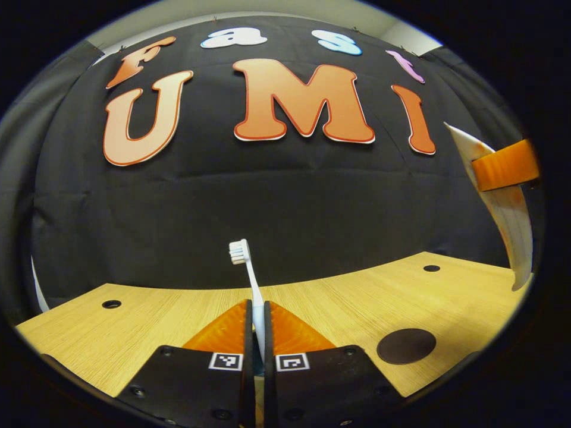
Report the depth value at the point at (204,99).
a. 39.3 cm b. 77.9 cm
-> a.
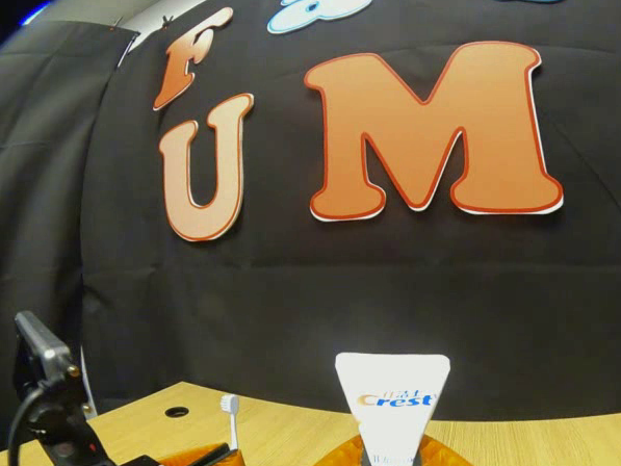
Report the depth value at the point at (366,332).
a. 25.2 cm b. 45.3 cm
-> b.
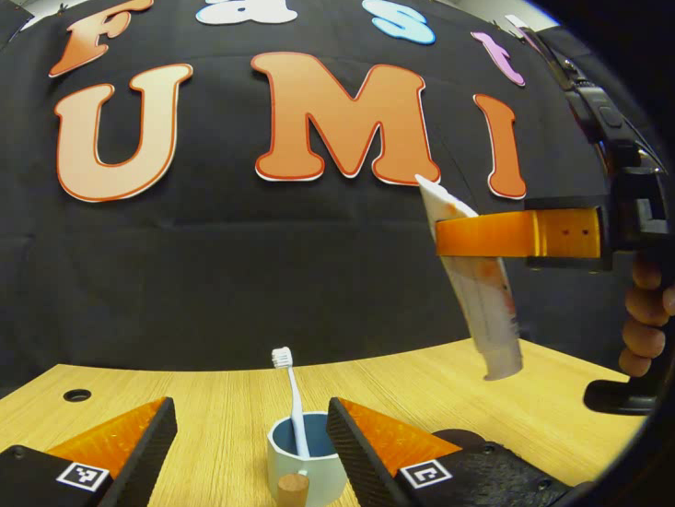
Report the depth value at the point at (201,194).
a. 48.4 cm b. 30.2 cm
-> a.
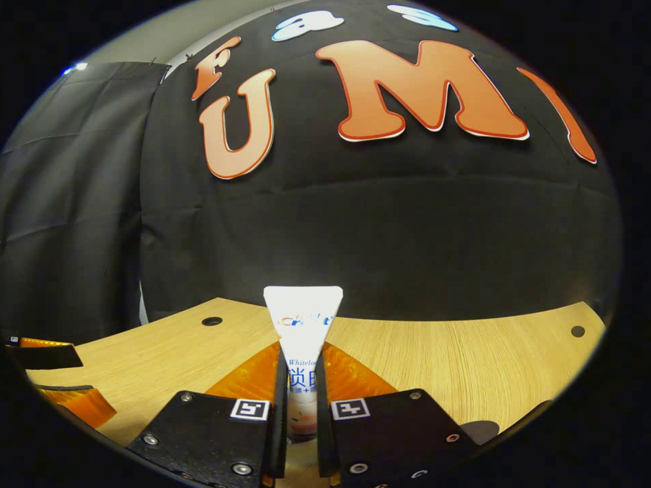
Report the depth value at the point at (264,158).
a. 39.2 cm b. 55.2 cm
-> a.
